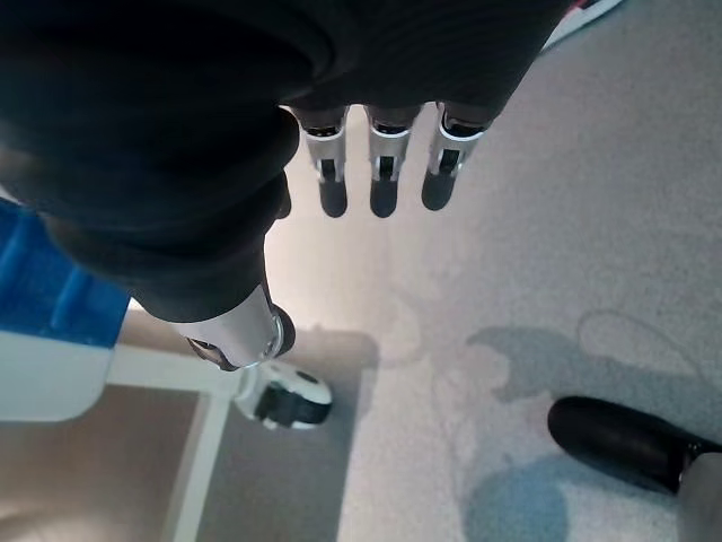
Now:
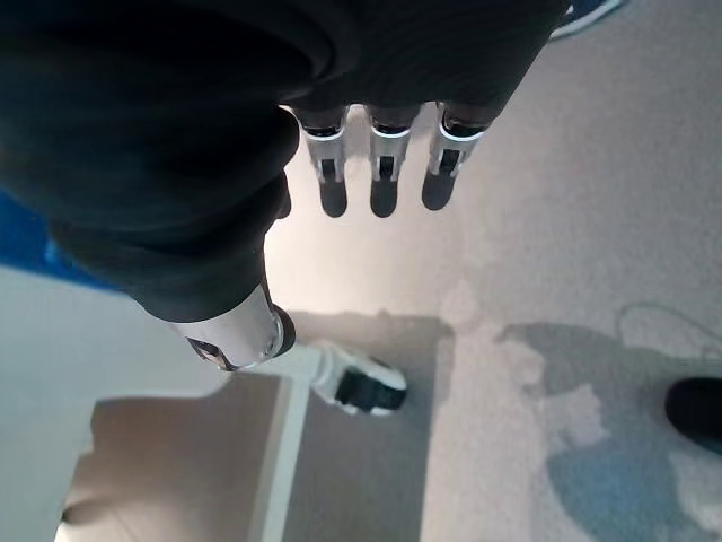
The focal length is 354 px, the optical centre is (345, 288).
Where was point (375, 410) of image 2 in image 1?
[296, 424]
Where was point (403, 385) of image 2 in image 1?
[328, 399]
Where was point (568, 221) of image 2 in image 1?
[480, 251]
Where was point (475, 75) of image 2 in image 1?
on the gripper
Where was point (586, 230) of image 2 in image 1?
[494, 260]
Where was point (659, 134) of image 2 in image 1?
[559, 178]
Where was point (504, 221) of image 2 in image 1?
[428, 246]
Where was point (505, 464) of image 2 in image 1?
[415, 476]
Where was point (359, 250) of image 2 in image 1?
[298, 262]
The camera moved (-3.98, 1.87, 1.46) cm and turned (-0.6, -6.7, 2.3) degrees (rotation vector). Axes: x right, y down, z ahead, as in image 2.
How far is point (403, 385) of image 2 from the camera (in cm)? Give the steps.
Same point in image 1: (328, 399)
Lens distortion: small
Corrected for the turn = (328, 399) rotated by (0.6, 6.7, -2.3) degrees = (374, 395)
Disparity in x = 374 - 403 = -29 px
Pixels from centre = 374 - 345 = 29 px
Depth = (focal length · move right - pixels from centre · move ahead) / disparity = (354 · (-3.98) - 29 · 1.46) / (-29) = (-1408.92 - 42.34) / (-29) = -1451.26 / (-29) = 50.0 cm
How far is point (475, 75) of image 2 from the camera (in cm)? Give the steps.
Same point in image 1: it moves with the camera, so can't triangulate
Depth ≈ 7.6 cm
